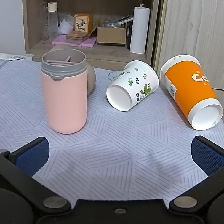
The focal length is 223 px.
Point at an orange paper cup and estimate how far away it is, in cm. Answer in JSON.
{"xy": [192, 90], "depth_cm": 35.7}
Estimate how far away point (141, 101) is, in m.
0.413
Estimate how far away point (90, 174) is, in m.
0.264
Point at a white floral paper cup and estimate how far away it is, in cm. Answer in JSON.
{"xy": [132, 85], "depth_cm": 36.6}
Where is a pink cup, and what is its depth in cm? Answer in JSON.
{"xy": [65, 95], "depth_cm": 27.8}
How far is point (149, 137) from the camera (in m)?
0.332
